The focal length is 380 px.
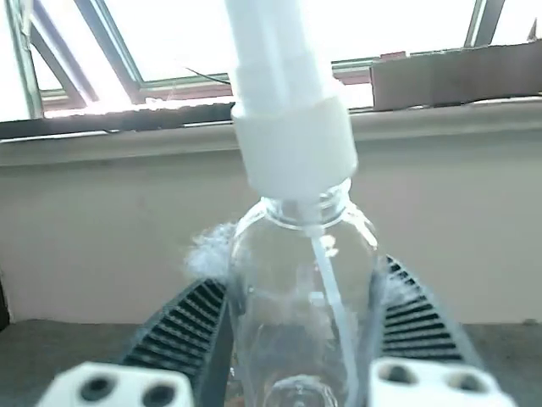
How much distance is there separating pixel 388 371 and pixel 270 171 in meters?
0.050

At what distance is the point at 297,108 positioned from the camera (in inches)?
3.40

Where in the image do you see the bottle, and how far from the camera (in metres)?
(301,280), 0.102 metres

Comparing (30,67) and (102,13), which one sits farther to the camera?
(102,13)

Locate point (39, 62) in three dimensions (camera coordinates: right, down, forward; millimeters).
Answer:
(-524, -318, 867)

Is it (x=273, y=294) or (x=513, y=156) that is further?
(x=513, y=156)

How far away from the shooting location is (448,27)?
2.581 ft

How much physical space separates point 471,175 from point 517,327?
192 millimetres

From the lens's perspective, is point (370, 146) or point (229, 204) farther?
point (229, 204)

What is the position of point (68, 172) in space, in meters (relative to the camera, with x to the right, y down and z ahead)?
(-0.277, -0.041, 0.525)

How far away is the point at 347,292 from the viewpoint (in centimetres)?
10.2

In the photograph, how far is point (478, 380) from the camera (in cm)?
7.4

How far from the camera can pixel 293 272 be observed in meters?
0.102

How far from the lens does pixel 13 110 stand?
0.636m

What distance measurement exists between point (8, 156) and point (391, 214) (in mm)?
499

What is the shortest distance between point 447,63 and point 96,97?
812mm

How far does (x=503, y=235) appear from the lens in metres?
0.455

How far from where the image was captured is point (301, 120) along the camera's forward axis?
87 mm
